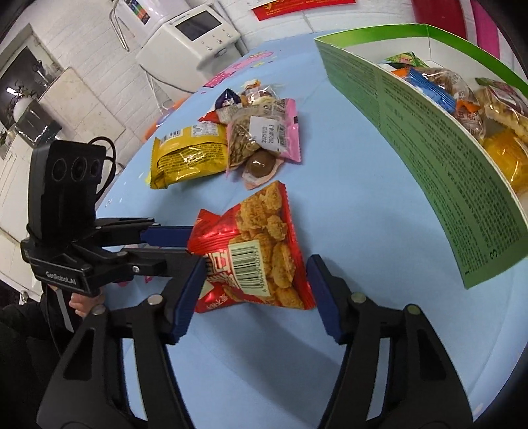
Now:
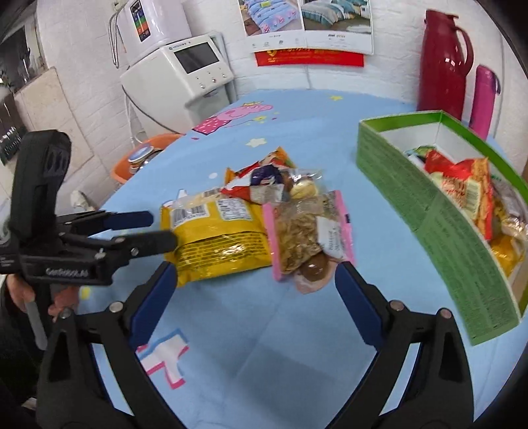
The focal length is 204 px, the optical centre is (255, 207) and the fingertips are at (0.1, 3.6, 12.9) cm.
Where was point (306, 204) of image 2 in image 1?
[245, 109]
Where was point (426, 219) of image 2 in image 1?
[380, 108]
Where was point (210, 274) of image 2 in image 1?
[179, 178]
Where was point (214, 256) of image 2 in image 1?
[182, 163]
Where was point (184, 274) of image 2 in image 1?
[161, 180]
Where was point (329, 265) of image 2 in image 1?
[275, 163]
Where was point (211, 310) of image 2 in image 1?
[179, 205]
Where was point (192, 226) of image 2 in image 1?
[169, 144]
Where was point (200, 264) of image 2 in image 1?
[170, 170]
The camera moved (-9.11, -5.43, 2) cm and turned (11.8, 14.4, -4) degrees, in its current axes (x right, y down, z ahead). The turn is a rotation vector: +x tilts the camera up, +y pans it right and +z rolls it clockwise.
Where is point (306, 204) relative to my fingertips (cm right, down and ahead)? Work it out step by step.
Match in image 1: (245, 109)
Lens distortion: small
Without the rotation = (245, 109) rotated by (-11.8, -14.4, 4) degrees = (200, 152)
Disparity in x = 200 - 306 = -106 px
Pixels from centre = 200 - 255 = -55 px
Depth = (focal length * move right - pixels from centre * move ahead) / disparity = (204 * (-9.11) - (-55) * 2) / (-106) = (-1858.44 - (-110)) / (-106) = -1748.44 / (-106) = 16.5 cm
Right of the camera: about 4.3 cm
Down from the camera: about -0.2 cm
Offset = (right, down, depth) - fingertips = (4.3, -0.2, 16.5) - (0.1, 3.6, 12.9) = (4.2, -3.8, 3.6) cm
Would closing now pinch that exact spot? no
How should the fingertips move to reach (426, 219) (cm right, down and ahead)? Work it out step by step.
Match in image 1: (380, 108)
Lens distortion: too large to triangulate
Depth by eye: about 13.9 cm
Right of the camera: about 16.0 cm
Down from the camera: about 1.2 cm
Offset = (right, down, depth) - fingertips = (16.0, 1.2, 13.9) - (0.1, 3.6, 12.9) = (15.9, -2.4, 1.0) cm
Would closing now pinch that exact spot? no
